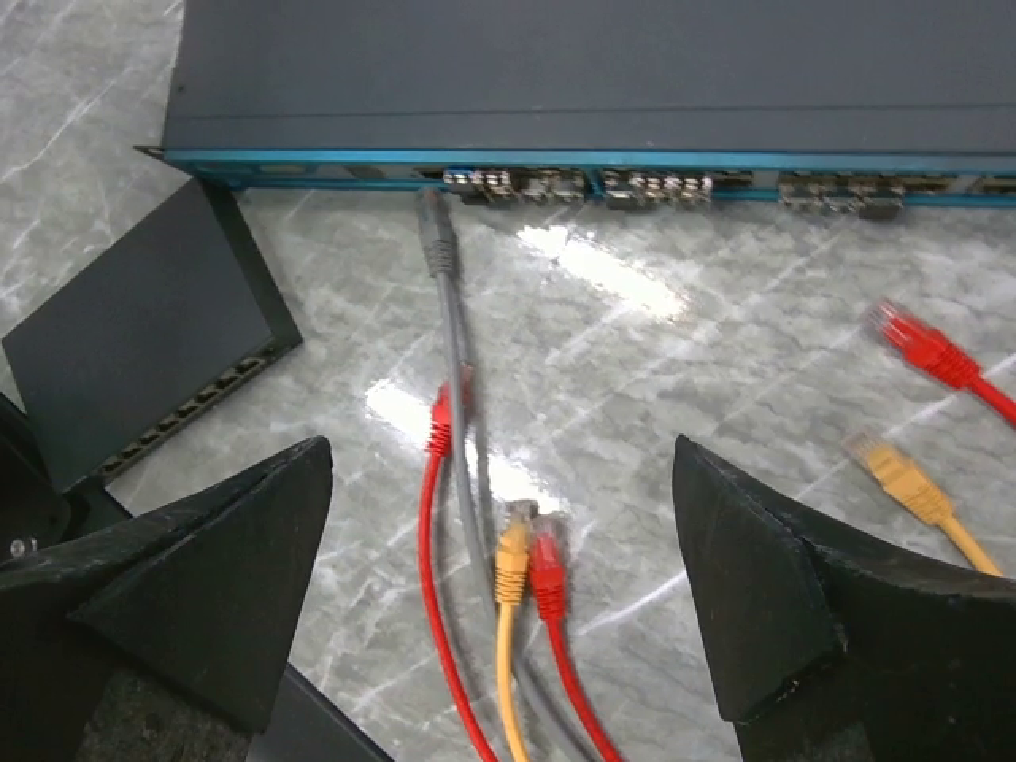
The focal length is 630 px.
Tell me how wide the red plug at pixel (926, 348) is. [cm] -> About 1.5 centimeters.
